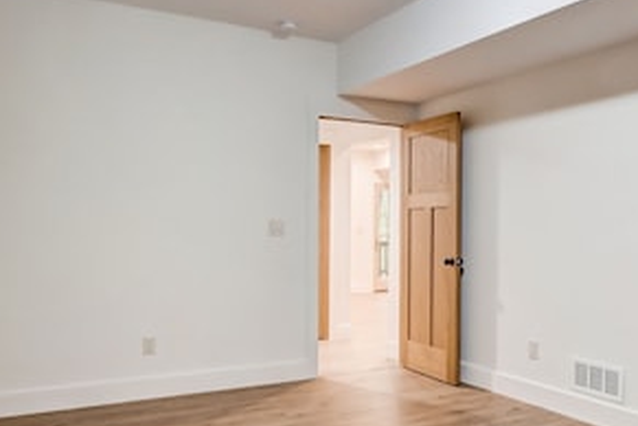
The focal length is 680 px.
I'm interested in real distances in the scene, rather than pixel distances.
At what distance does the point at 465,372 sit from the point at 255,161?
7.48 feet

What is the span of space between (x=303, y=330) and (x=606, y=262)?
246 cm

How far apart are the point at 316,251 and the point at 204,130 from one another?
4.12 ft

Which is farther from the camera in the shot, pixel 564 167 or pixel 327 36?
pixel 327 36

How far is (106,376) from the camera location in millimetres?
4808

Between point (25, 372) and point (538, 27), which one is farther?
point (25, 372)

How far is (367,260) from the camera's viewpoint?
12.2m

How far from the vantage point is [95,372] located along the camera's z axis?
4.77m

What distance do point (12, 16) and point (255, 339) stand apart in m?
2.67

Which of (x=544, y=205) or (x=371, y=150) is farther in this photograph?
(x=371, y=150)

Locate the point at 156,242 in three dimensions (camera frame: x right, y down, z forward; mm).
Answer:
(-1097, 211, 4954)

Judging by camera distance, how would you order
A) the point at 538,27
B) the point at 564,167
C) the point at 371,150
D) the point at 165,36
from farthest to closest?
the point at 371,150
the point at 165,36
the point at 564,167
the point at 538,27

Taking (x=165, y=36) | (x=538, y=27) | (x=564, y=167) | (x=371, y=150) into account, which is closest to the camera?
(x=538, y=27)

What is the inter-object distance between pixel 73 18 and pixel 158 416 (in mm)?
2635

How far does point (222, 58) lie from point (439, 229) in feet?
6.83

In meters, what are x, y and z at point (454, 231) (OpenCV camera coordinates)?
(1.06, 0.14, 5.12)

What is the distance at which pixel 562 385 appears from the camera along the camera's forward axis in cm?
419

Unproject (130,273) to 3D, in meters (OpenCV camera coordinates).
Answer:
(-1.25, 0.42, 4.88)

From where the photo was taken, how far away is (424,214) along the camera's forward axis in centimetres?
551

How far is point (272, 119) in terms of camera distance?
5331mm

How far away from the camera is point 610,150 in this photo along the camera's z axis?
3891 mm

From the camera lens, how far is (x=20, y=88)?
4.63 meters

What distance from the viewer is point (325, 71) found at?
18.1 ft
